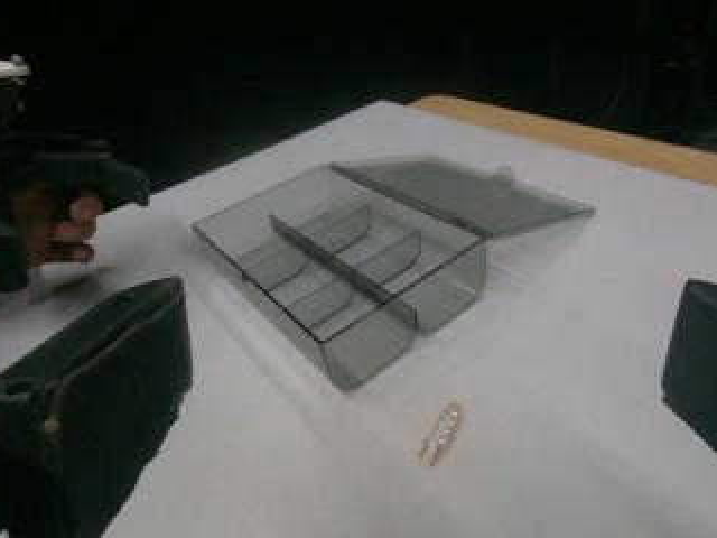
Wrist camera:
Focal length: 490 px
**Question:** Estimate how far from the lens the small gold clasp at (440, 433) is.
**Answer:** 24.1 cm

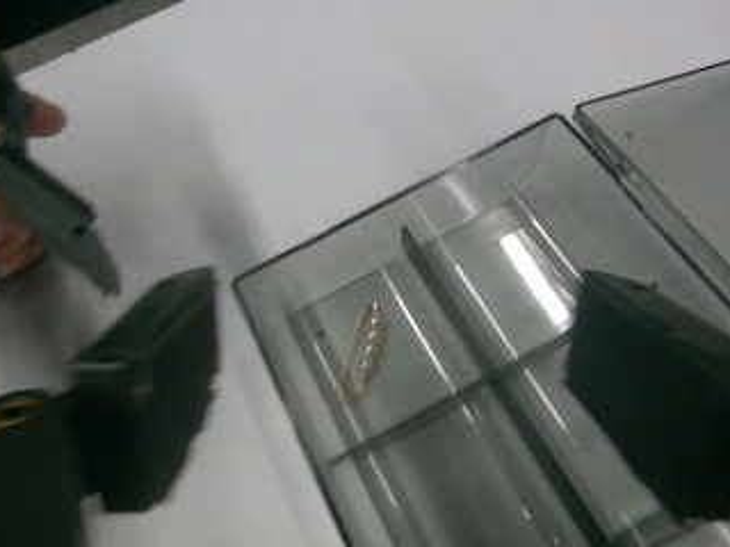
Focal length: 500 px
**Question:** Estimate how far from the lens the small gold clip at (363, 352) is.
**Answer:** 18.6 cm

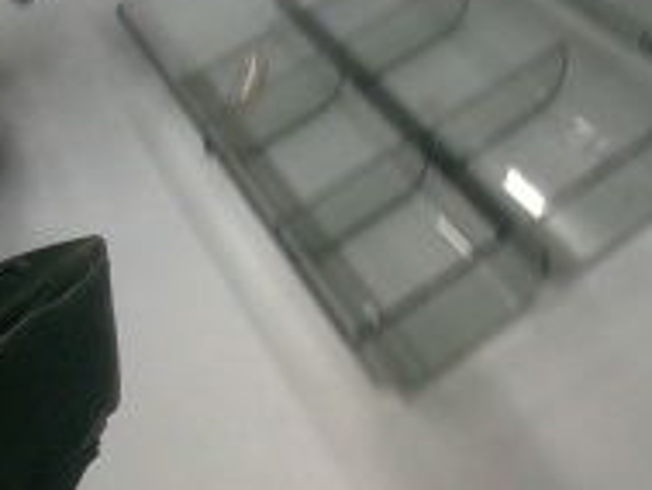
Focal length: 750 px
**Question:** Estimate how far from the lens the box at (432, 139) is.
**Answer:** 25.9 cm

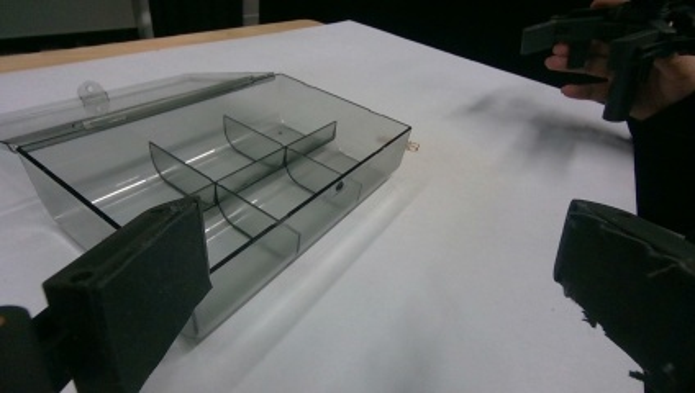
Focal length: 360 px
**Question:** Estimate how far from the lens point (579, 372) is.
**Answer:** 17.0 cm

